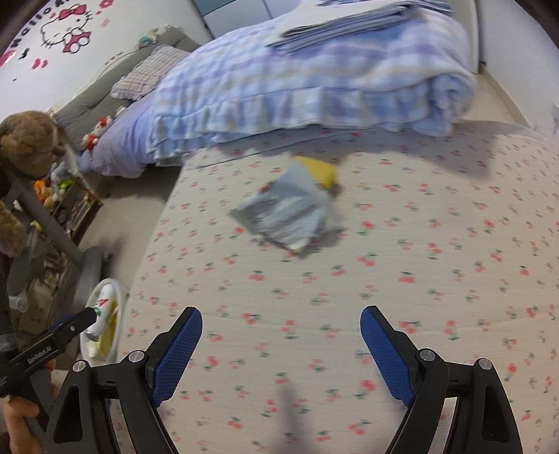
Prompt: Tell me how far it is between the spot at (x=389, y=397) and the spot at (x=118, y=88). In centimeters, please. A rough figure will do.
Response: ~199 centimeters

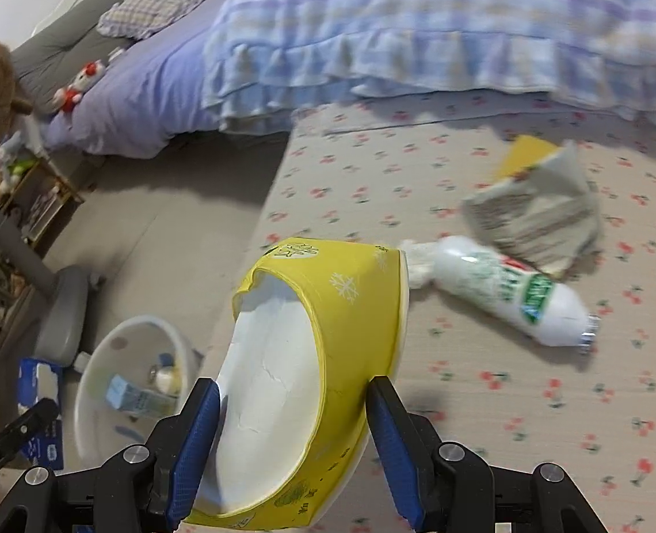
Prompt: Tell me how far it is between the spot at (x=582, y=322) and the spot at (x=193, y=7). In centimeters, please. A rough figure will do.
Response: ~176 centimeters

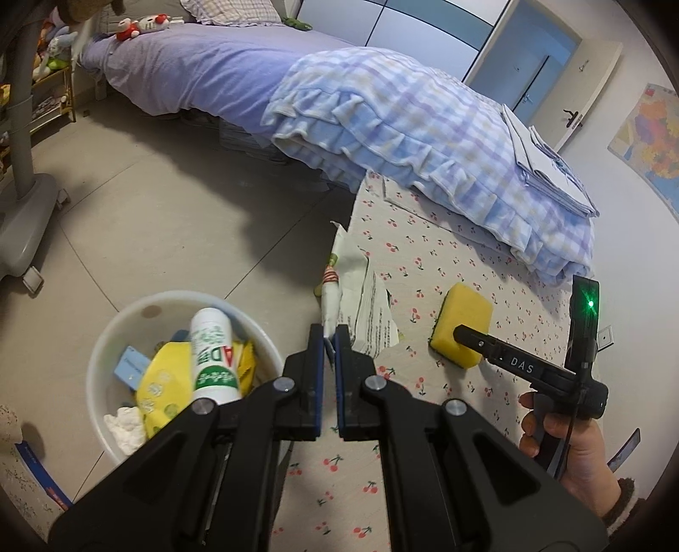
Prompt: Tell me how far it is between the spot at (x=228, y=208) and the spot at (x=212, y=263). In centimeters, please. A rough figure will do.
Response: ~19 centimeters

